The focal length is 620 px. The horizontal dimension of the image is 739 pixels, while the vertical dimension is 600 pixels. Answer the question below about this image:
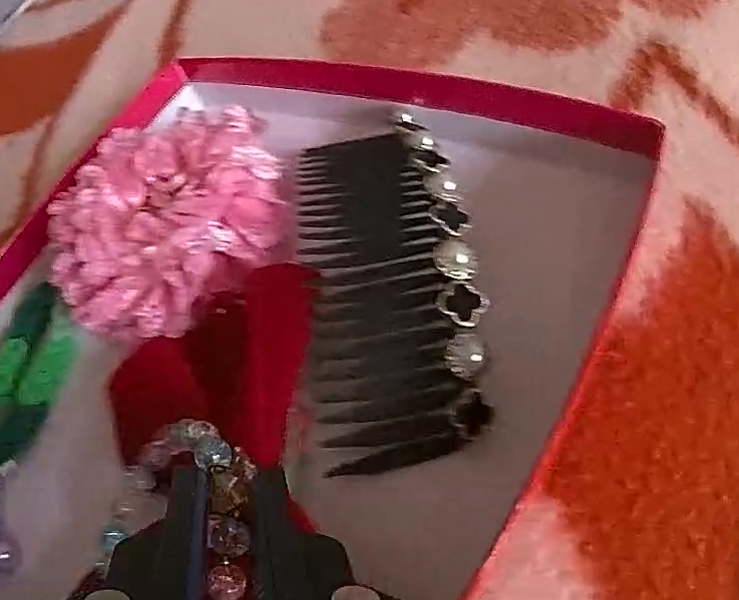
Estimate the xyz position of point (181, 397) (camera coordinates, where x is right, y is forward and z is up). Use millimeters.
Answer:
(-52, 168, -28)

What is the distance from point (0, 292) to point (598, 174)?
0.739 ft

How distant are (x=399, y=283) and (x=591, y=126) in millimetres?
79

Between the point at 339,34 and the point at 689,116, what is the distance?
15.5 cm

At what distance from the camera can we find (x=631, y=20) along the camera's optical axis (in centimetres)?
22.3

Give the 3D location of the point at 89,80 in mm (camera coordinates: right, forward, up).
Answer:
(-157, 319, 131)

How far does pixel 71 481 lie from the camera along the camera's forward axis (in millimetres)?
176

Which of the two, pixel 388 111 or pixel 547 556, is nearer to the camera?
pixel 547 556

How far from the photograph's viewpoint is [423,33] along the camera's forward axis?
9.84 inches

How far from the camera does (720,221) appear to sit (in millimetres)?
178

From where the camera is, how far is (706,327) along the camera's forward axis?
161mm

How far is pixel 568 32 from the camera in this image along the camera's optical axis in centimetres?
22.8

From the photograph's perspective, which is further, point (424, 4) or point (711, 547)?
point (424, 4)

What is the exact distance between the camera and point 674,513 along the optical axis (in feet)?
0.445

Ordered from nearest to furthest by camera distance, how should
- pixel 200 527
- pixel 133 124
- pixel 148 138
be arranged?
pixel 200 527 < pixel 148 138 < pixel 133 124

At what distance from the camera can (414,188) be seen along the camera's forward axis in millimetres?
180

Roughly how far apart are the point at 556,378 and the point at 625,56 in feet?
0.459

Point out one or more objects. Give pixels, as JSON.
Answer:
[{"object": "clear glass-bead bracelet", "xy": [222, 585]}]
